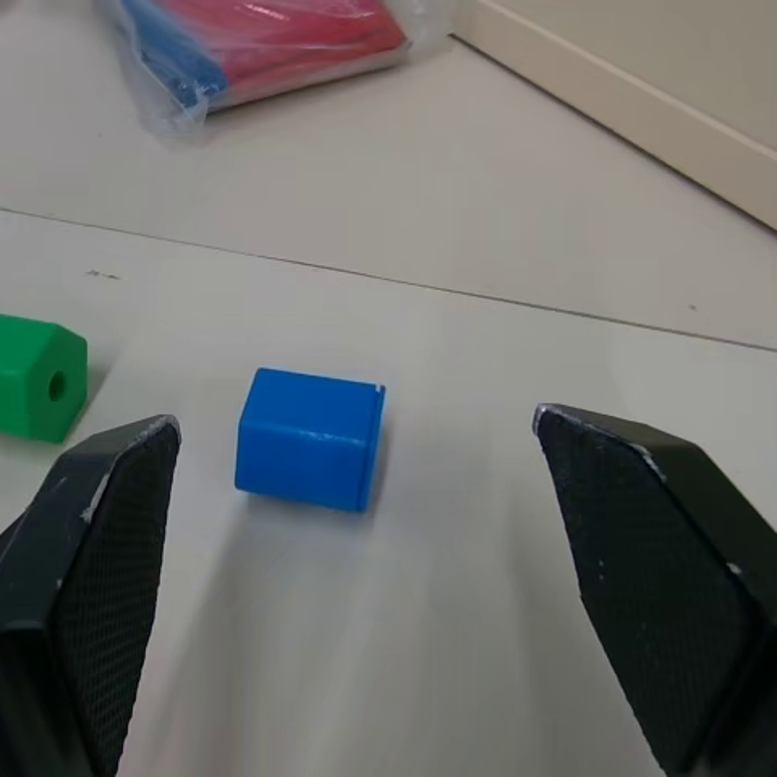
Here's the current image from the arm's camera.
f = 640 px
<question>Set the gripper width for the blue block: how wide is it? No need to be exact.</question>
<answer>3 cm.</answer>
